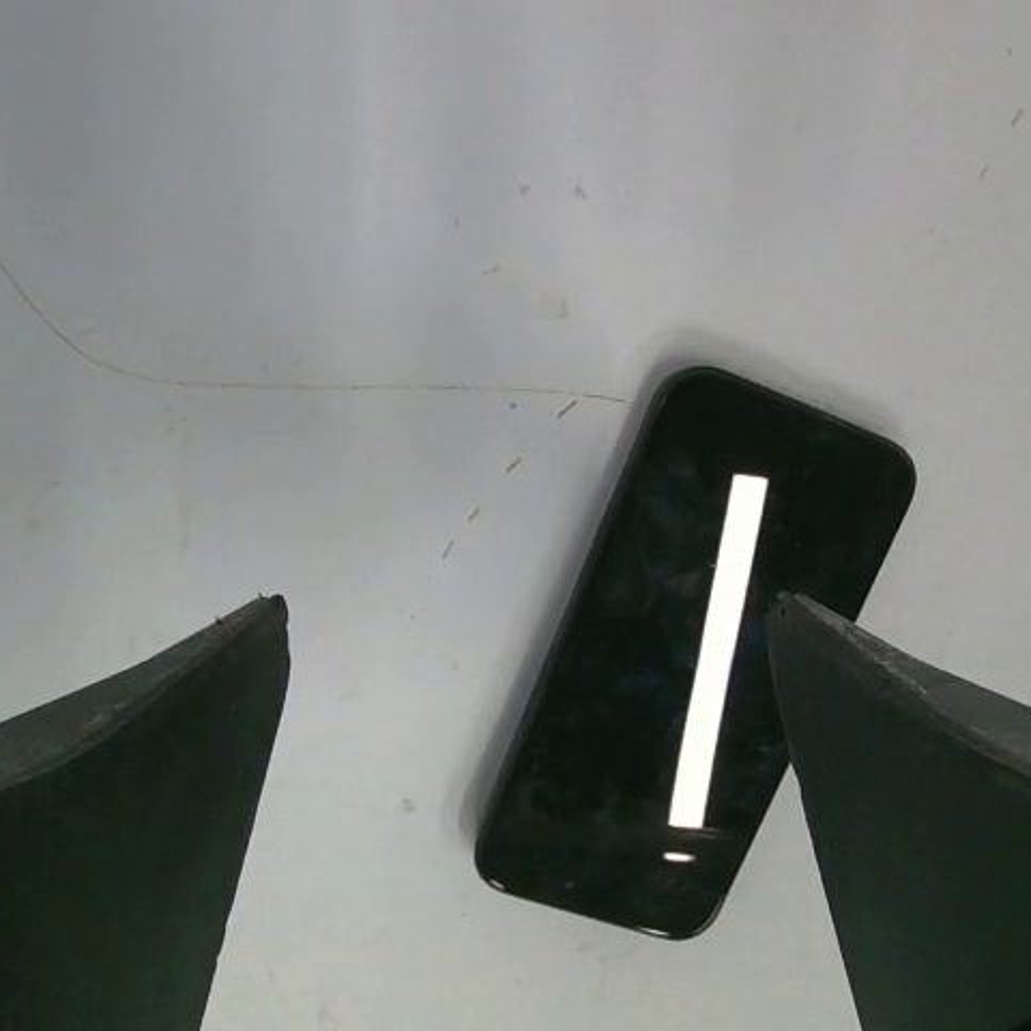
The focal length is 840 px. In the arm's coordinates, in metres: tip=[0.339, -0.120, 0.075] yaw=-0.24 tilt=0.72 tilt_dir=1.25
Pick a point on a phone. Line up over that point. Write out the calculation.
Phone: at (647, 761)
Where the gripper would land: (506, 541)
Error right in the image ≈ 0.036 m
Error up in the image ≈ -0.058 m
Image right, in the arm's axes = (cos(yaw), sin(yaw)) = (cos(-0.24), sin(-0.24)) = (0.971, -0.238)
Image up, in the arm's axes = (-sin(yaw), cos(yaw)) = (0.238, 0.971)
Move = error right · image right + error up · image up = 0.036 · (0.971, -0.238) + (-0.058) · (0.238, 0.971) = (0.021, -0.065) m
Goal = tip + move = (0.339, -0.120) + (0.021, -0.065) = (0.360, -0.185) m
Distance to move = √(0.021² + (-0.065)²) = 0.068 m
Lined up before moving (within 0.02 m)? 0.068 ≥ 0.02, so no
